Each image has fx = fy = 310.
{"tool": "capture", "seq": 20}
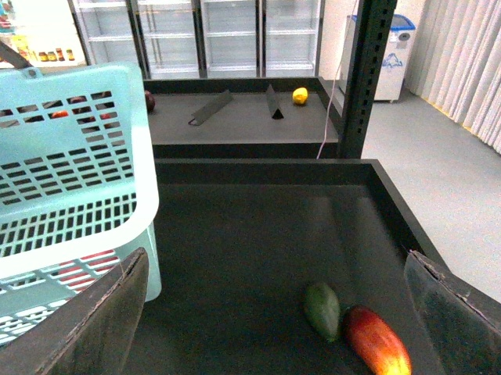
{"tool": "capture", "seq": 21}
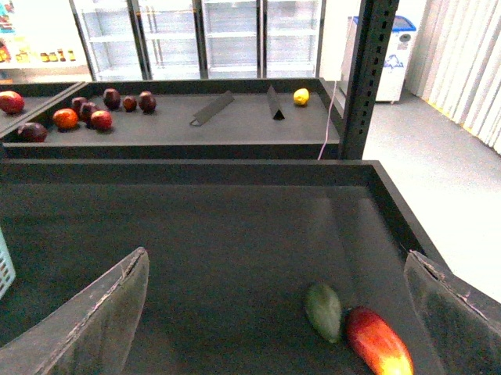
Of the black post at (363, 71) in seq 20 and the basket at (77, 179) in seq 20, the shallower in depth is the basket.
